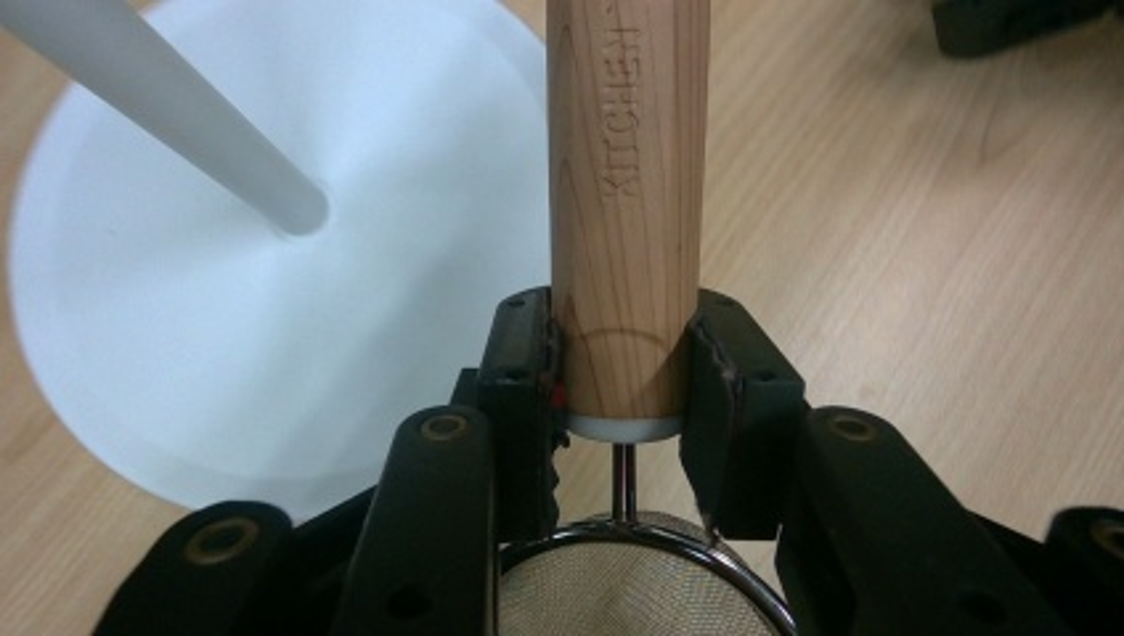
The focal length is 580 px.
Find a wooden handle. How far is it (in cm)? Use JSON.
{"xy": [626, 46], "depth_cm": 8.1}
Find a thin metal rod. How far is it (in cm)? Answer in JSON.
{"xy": [621, 449], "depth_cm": 9.8}
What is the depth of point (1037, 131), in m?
0.210
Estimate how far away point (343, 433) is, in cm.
18.8
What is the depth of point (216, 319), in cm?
19.8
